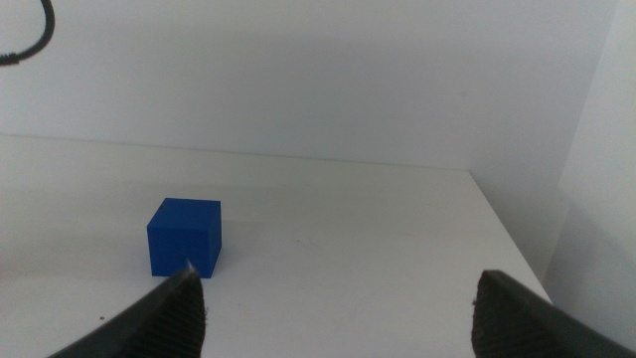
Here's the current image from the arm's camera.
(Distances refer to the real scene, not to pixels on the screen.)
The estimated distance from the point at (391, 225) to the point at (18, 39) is 0.546 m.
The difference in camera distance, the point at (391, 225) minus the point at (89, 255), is 0.089 m.
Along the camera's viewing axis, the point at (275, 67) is 0.604 m out.
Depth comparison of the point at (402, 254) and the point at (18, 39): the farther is the point at (18, 39).
